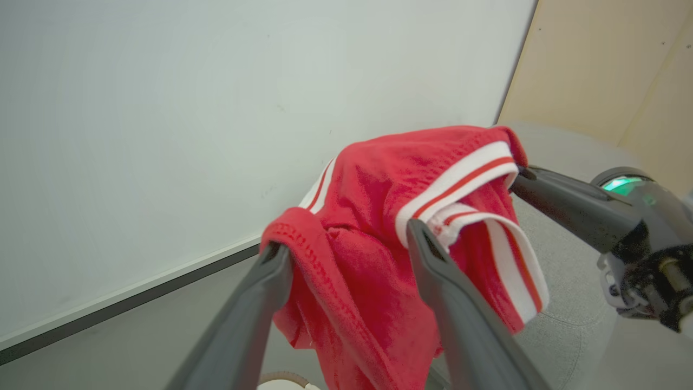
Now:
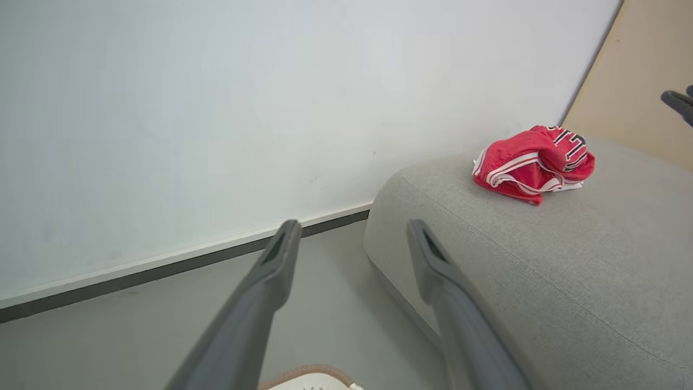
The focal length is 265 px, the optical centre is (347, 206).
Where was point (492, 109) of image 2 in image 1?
[431, 106]
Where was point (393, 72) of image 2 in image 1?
[328, 85]
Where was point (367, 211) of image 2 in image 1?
hidden
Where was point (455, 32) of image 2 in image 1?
[382, 41]
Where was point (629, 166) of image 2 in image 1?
[546, 149]
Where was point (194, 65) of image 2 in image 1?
[125, 104]
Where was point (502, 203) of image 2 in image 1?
hidden
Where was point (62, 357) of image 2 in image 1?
out of view
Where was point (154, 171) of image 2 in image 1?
[100, 209]
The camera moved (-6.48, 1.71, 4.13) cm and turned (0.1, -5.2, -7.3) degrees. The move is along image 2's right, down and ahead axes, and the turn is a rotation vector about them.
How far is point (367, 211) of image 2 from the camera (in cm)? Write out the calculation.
In image 1: hidden, so can't triangulate
Estimated depth ≈ 93.3 cm
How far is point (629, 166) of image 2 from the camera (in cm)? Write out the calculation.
In image 1: (546, 149)
Lens distortion: too large to triangulate
Estimated depth ≈ 59.3 cm
